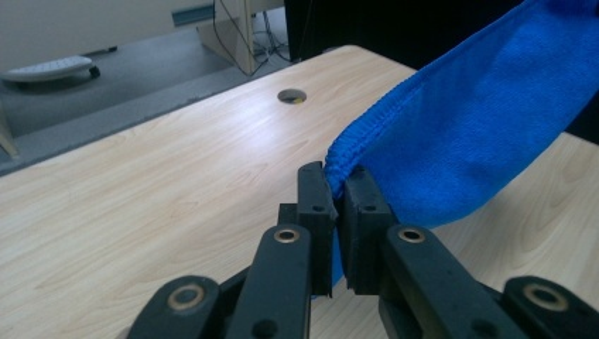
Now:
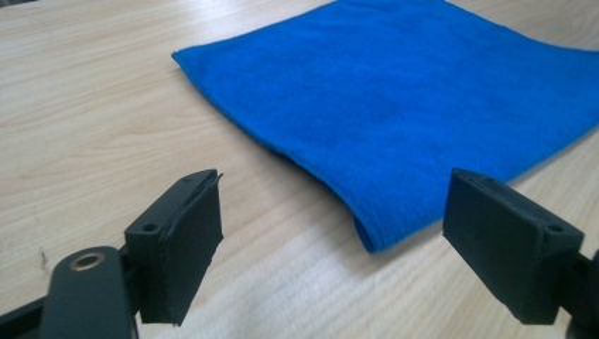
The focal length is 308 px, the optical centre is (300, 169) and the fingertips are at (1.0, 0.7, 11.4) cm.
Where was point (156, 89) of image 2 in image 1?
[156, 237]
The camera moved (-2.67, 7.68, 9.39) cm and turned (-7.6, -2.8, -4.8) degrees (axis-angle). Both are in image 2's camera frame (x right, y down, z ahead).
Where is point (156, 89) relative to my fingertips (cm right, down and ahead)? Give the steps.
Same point in image 1: (156, 237)
Lens distortion: small
Without the rotation = (156, 237) rotated by (7.6, 2.8, 4.8) degrees = (173, 183)
Shift in y = 183 − 89 = 94 px
Pixels from centre = 183 − 169 = 14 px
Depth = (focal length × move down − pixels from centre × move ahead) ÷ shift = (308 × 7.68 − 14 × 9.39) ÷ 94 = (2365.44 − 131.46) ÷ 94 = 2233.98 ÷ 94 = 23.8 cm
Right of the camera = (x − centre x) × depth ÷ focal length = (156 − 300) × 23.8 ÷ 308 = -11.1 cm
Down from the camera = (y − centre y) × depth ÷ focal length = (89 − 169) × 23.8 ÷ 308 = -6.2 cm
From the fingertips = (right, down, depth) − fingertips = (-11.1, -6.2, 23.8) − (1.0, 0.7, 11.4) = (-12.1, -6.9, 12.4) cm
Between the fingers? no
